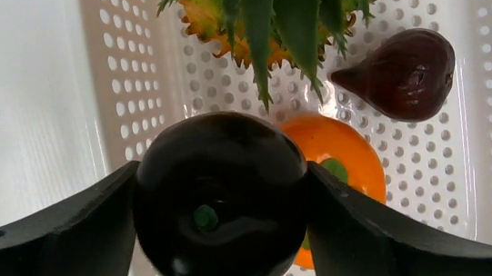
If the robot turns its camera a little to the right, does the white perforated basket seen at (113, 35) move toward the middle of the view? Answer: no
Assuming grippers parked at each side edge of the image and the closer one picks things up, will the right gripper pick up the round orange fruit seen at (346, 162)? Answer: yes
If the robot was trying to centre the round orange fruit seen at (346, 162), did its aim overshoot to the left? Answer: yes
